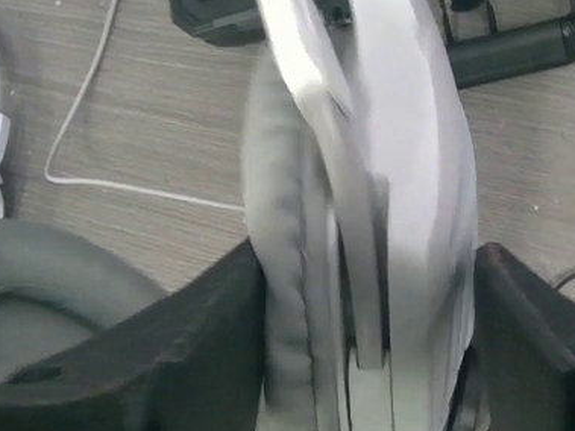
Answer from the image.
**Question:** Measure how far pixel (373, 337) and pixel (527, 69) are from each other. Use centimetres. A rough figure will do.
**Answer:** 26cm.

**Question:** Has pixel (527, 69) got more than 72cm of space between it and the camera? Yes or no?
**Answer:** No.

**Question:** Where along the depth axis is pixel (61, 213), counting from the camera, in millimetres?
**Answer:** 484mm.

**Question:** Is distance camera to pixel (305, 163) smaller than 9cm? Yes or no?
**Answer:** No.

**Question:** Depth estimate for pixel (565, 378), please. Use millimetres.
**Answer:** 70mm.

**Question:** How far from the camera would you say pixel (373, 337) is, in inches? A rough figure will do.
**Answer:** 5in.

